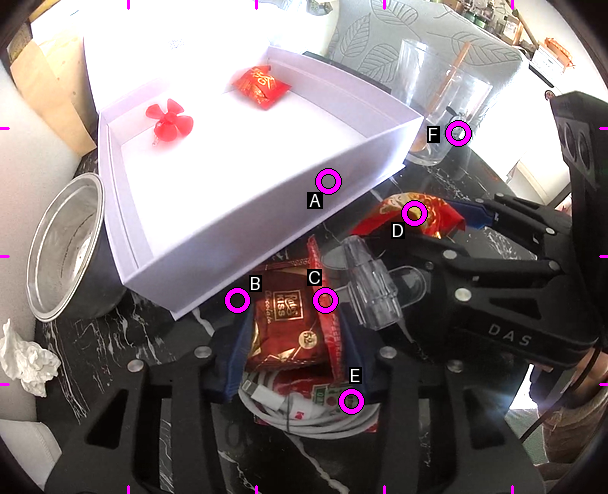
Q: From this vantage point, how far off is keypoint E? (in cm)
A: approximately 9.5 cm
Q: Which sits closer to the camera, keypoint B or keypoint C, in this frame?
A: keypoint C
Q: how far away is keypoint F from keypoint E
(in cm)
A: approximately 22.0 cm
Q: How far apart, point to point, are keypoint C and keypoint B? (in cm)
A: approximately 5.9 cm
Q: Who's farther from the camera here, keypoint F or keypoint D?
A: keypoint F
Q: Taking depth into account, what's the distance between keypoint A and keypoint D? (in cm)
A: approximately 5.5 cm
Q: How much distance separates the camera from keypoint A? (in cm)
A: approximately 12.5 cm
